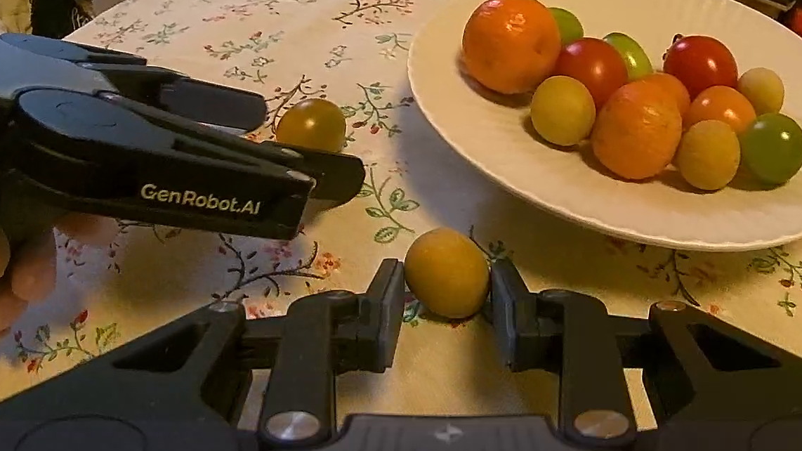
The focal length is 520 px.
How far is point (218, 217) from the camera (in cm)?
12.5
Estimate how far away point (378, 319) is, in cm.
9.9
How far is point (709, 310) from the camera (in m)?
0.159
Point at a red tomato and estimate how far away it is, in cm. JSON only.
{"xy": [592, 61], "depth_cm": 21.4}
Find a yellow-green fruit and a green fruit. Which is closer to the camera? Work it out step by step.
Yellow-green fruit: pixel (444, 264), depth ≈ 13.9 cm
Green fruit: pixel (631, 52), depth ≈ 23.8 cm
Comparison: 13.9 < 23.8
Closer: yellow-green fruit
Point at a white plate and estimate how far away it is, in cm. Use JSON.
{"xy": [487, 131], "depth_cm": 19.7}
